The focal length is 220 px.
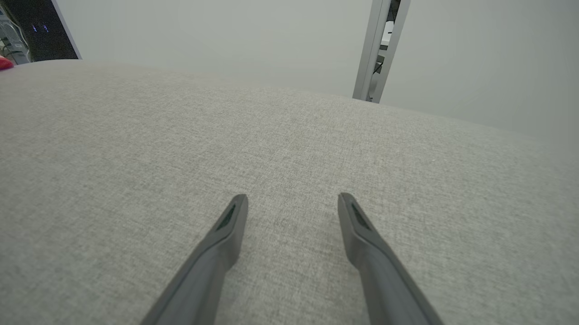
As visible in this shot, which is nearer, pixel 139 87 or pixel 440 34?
pixel 139 87

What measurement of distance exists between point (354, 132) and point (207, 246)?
152mm

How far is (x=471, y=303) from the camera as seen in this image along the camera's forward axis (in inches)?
3.37

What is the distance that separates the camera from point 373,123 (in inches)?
8.16

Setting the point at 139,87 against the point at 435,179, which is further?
the point at 139,87

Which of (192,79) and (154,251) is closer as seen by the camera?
(154,251)

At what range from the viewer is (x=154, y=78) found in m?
0.274

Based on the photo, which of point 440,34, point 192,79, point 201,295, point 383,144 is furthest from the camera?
point 440,34

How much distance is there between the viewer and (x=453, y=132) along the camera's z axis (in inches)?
8.35

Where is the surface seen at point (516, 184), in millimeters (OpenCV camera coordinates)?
(157, 3, 148)

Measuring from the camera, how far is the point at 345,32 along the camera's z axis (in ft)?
1.530

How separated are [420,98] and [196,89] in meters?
0.486

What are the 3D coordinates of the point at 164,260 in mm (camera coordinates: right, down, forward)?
(-52, 33, 93)

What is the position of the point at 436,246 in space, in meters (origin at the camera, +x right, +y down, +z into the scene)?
(0.070, 0.031, 0.105)

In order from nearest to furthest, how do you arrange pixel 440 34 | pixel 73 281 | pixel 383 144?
1. pixel 73 281
2. pixel 383 144
3. pixel 440 34

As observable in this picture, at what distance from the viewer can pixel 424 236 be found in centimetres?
10.9

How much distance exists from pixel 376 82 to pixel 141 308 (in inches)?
22.88

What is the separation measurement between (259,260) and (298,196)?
42 millimetres

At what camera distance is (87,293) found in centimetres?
8.2

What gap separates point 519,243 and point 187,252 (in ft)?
0.533

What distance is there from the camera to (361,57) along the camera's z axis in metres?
0.488

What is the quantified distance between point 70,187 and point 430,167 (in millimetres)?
223

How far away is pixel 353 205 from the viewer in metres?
0.095
